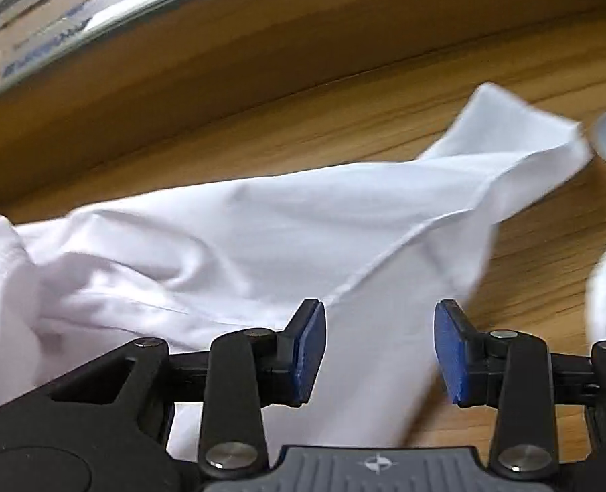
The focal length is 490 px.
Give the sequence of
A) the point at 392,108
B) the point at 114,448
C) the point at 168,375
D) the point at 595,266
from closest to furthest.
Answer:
the point at 114,448
the point at 168,375
the point at 595,266
the point at 392,108

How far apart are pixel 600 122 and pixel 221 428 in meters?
0.426

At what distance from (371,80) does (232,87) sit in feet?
0.491

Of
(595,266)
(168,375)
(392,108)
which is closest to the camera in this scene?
(168,375)

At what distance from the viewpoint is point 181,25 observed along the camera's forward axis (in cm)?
44.1

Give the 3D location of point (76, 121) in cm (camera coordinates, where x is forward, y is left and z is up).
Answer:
(52.7, 27.2, 13.7)

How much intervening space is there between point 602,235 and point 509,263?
0.077 metres

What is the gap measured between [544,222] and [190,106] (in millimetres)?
385

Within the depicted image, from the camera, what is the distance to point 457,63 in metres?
0.461

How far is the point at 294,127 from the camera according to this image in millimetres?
499

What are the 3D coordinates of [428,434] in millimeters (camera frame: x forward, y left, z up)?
(314, -81, -131)

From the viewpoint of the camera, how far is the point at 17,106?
19.64 inches

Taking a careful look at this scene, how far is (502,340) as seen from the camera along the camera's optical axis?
0.331 ft

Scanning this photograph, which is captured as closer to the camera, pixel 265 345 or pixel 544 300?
pixel 265 345

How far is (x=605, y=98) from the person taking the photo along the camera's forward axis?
1.238ft

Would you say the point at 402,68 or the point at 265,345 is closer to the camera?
the point at 265,345

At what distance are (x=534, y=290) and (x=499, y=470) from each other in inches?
12.13

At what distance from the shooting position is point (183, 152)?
541 mm

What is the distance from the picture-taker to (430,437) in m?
0.312

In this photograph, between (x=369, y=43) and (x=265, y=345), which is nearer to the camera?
(x=265, y=345)

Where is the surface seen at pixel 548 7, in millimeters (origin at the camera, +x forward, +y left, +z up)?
(427, -253, 249)

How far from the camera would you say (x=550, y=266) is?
0.335 m

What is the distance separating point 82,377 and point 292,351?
0.045 meters
